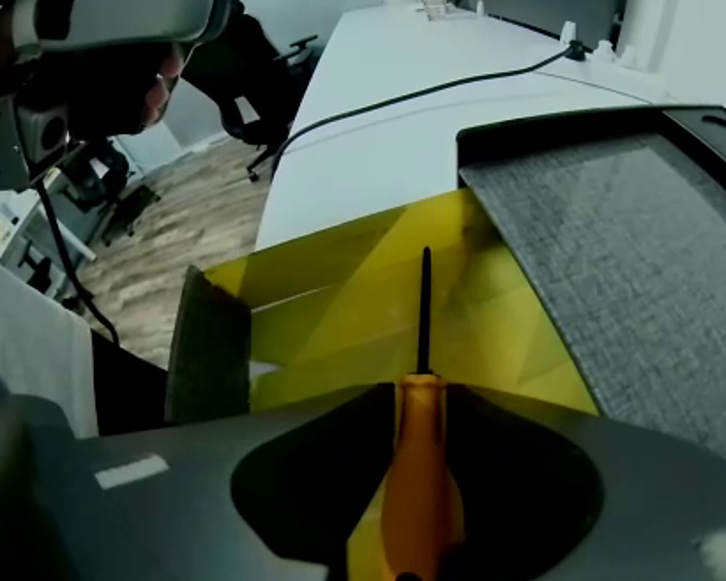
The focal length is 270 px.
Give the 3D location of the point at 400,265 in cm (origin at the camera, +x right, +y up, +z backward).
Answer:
(2.3, 1.5, -16.3)

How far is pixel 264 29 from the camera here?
63.65 inches

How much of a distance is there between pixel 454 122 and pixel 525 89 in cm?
14.6

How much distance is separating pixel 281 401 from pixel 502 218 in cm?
14.6

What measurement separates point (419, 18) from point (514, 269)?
1150 mm

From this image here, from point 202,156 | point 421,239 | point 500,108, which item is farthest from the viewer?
point 202,156

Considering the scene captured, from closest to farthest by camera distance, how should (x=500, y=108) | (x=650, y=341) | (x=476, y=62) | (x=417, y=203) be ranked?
(x=650, y=341), (x=417, y=203), (x=500, y=108), (x=476, y=62)

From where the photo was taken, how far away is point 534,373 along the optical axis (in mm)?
113

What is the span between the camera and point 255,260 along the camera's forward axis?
0.14 meters

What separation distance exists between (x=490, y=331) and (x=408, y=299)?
1.94 inches

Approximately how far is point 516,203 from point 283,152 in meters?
0.28

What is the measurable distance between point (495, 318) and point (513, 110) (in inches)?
10.37

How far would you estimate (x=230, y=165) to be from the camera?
1980 millimetres

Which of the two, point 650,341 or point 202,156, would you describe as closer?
point 650,341

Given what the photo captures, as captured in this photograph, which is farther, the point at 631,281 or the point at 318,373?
the point at 318,373

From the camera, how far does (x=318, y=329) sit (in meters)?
0.16

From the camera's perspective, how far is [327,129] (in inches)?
11.59

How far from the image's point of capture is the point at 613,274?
0.222 feet

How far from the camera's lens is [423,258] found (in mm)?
157

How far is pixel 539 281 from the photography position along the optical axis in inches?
3.01

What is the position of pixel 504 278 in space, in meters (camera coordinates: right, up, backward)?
(0.081, 0.006, -0.140)

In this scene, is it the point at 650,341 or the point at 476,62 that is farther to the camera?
the point at 476,62

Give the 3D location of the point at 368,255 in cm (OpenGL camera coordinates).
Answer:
(0.3, 2.0, -15.2)
